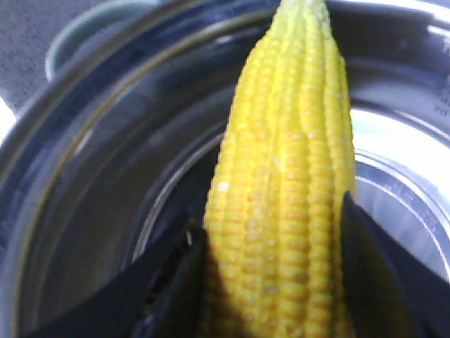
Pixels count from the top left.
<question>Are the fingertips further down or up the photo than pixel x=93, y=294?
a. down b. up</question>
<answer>b</answer>
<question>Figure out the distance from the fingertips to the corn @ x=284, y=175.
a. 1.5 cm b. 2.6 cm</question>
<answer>b</answer>
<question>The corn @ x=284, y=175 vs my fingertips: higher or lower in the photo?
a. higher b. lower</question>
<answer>a</answer>
